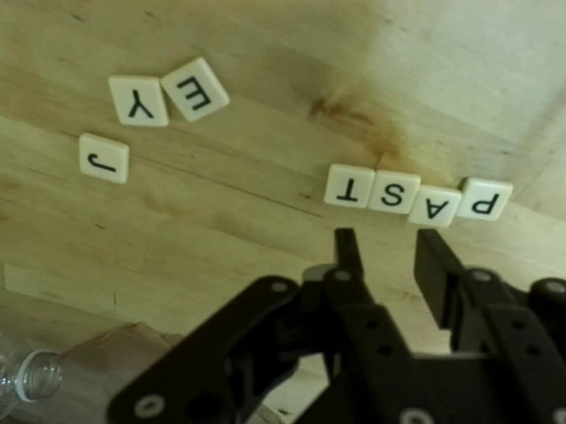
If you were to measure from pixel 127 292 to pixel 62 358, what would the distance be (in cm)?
9.1

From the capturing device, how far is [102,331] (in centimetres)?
26.8

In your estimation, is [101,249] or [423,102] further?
[101,249]

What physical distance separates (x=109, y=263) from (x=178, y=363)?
6.07 inches

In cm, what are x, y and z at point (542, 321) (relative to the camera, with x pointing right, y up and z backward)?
(7.0, -3.0, -11.2)

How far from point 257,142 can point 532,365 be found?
0.409 feet

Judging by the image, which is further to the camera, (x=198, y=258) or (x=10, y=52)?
(x=198, y=258)

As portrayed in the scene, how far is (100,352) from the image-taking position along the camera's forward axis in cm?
28.0

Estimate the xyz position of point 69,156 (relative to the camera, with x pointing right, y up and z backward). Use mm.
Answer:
(-90, 24, -189)

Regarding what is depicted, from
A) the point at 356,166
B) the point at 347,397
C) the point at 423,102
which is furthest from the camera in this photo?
the point at 356,166

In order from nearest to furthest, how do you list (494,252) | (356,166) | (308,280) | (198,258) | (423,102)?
(308,280) → (423,102) → (356,166) → (494,252) → (198,258)

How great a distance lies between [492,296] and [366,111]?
0.081 metres

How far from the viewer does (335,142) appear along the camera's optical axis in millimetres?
171

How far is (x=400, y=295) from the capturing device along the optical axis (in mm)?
224

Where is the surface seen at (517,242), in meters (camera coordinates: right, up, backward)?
(0.108, -0.014, -0.193)

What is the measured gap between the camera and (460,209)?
0.184m

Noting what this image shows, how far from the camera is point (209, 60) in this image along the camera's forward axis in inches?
6.13

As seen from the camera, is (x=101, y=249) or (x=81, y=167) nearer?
(x=81, y=167)

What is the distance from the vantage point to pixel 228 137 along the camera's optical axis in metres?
0.175

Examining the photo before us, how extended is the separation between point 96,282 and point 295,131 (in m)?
0.146

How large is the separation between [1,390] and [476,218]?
27.0cm

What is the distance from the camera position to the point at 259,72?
156mm

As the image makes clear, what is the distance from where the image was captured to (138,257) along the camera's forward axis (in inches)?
8.85
